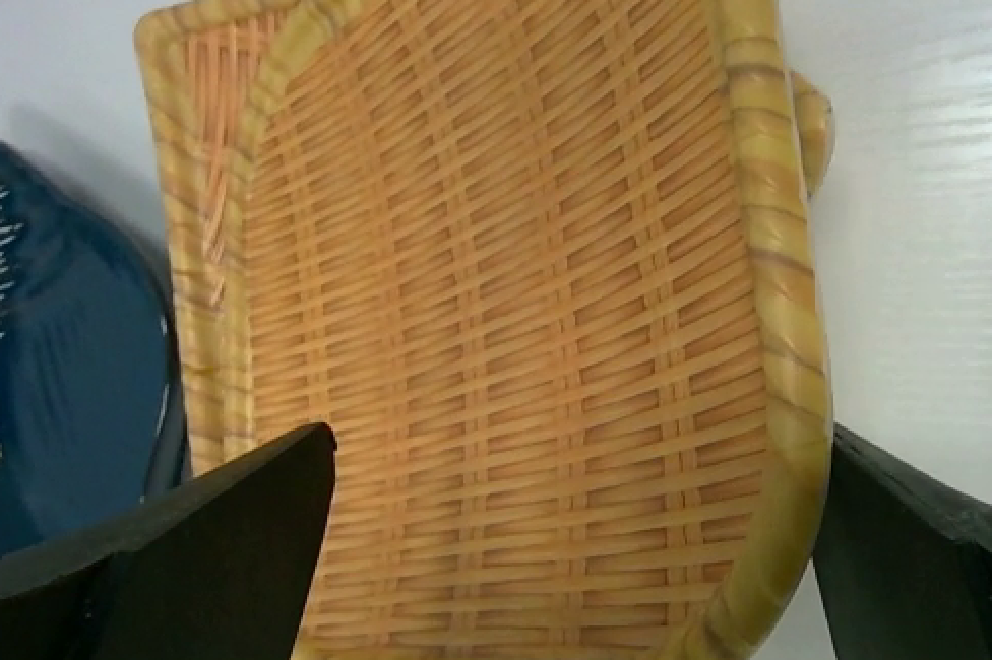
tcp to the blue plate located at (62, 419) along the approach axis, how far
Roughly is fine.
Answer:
10cm
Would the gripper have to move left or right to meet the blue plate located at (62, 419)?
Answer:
Left
